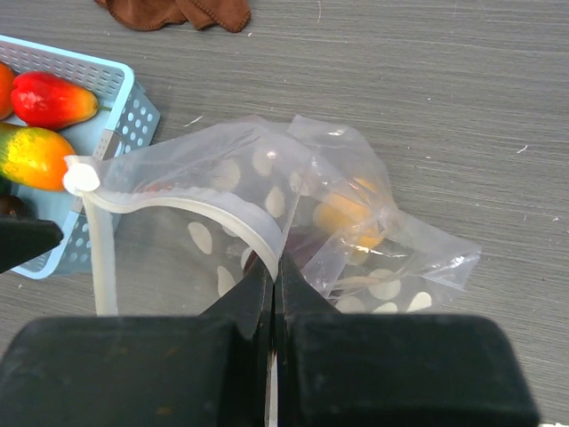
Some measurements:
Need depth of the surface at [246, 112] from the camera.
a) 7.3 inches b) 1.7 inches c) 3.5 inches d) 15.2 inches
d)
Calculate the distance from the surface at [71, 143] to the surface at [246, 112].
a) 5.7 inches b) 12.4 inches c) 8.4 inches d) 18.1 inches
c)
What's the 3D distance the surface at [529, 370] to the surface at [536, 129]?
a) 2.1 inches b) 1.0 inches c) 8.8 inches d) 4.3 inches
c)
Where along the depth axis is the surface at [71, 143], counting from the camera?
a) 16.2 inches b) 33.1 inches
a)
